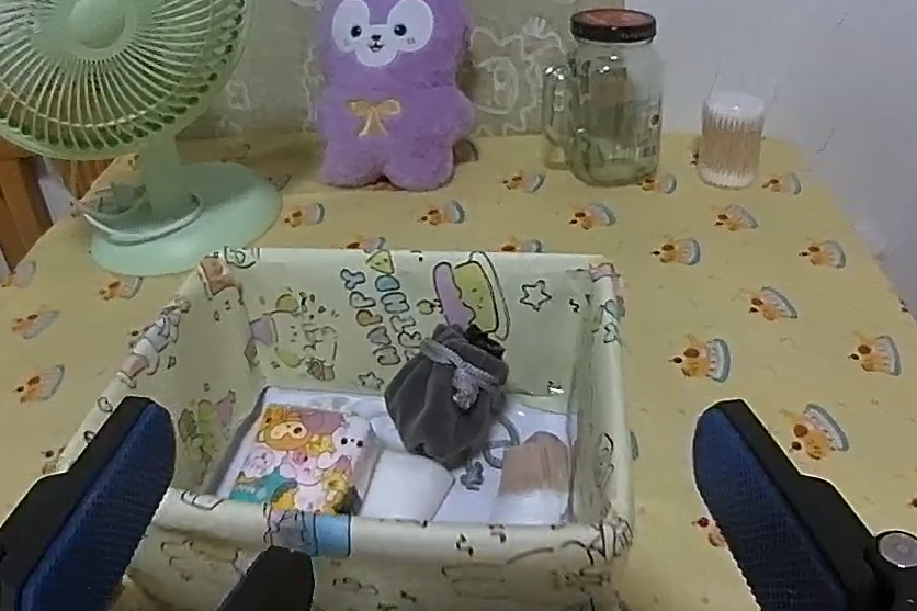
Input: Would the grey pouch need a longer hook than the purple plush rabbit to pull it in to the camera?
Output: no
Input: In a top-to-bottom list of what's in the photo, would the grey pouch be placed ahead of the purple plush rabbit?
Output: no
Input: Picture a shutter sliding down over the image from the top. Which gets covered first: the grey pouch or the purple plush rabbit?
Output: the purple plush rabbit
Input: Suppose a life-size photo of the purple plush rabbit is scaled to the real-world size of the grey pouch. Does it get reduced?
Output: yes
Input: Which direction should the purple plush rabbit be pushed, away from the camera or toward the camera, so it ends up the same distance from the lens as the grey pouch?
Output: toward the camera
